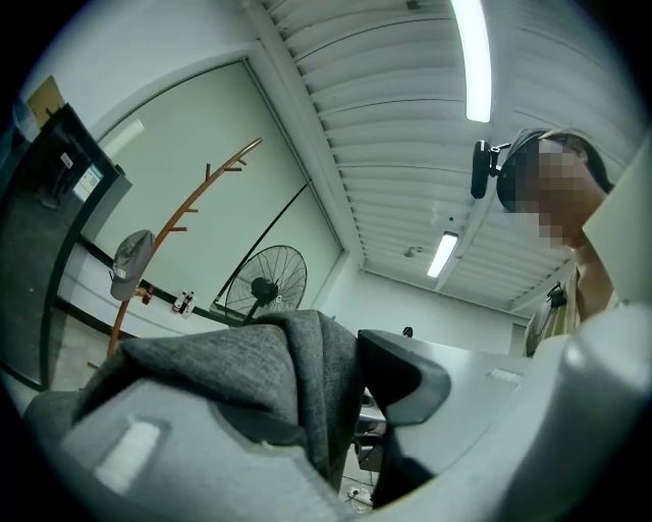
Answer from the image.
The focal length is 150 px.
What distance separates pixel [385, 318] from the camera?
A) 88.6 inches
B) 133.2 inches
B
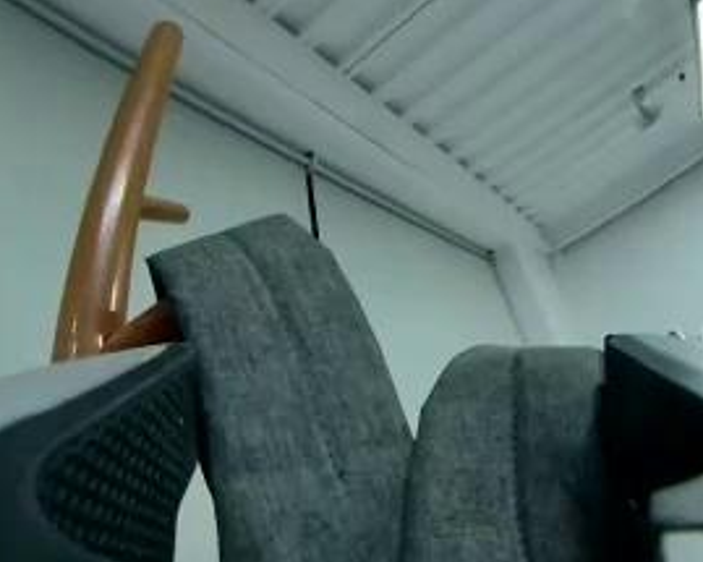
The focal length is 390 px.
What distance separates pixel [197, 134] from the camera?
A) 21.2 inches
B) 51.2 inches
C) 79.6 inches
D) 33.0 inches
B
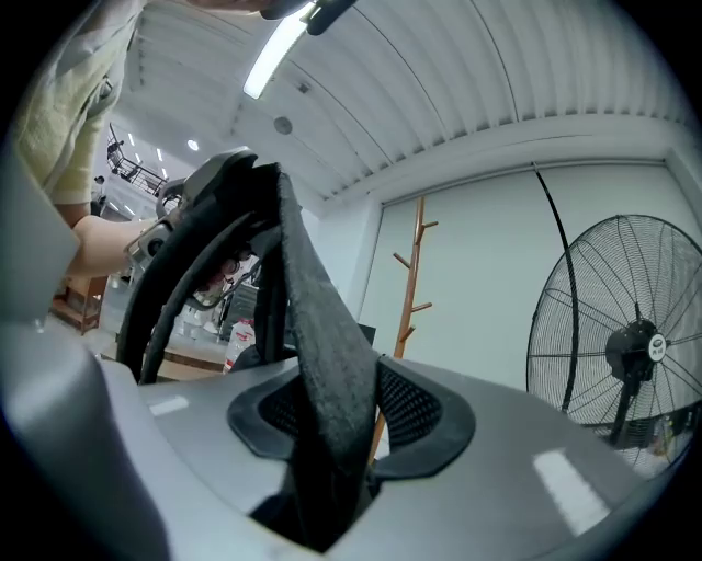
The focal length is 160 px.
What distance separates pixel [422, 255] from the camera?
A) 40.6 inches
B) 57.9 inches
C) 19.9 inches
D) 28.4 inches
B
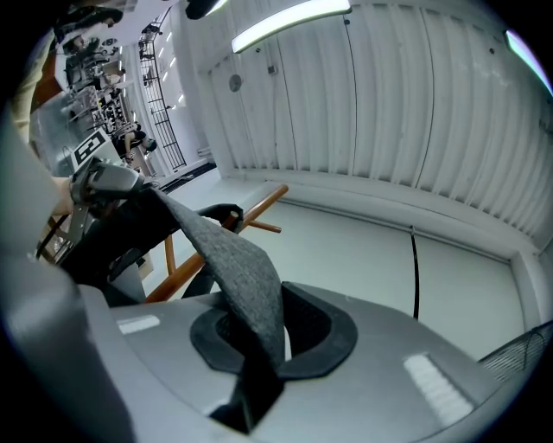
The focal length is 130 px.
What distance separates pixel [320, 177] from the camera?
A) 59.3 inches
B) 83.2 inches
A
